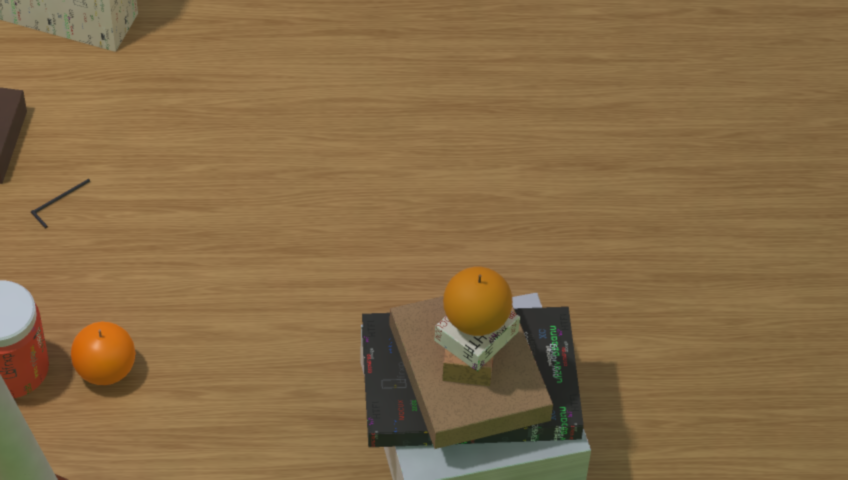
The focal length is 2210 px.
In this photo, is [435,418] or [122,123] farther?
[122,123]

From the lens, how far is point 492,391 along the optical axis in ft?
6.776

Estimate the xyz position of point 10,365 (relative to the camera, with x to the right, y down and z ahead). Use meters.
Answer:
(-0.400, 0.122, 2.139)

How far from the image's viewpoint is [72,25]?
2464mm

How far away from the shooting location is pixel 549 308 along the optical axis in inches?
85.11

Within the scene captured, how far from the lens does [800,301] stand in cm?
229.0

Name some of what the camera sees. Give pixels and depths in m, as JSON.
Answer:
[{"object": "hex key", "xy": [54, 200], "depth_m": 2.339}]

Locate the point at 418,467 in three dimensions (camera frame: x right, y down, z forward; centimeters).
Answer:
(-0.5, 21.4, 207.4)

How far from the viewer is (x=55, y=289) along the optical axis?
2.272m

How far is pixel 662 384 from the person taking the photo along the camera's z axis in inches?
87.45

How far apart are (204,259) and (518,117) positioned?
39.0 cm

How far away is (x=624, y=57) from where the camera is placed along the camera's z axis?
2492 millimetres

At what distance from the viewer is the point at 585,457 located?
210.0 centimetres

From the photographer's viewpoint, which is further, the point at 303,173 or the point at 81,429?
the point at 303,173

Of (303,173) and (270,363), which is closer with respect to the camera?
(270,363)

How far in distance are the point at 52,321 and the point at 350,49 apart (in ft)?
1.585

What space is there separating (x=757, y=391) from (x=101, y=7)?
826 mm

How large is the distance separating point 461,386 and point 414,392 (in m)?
0.052
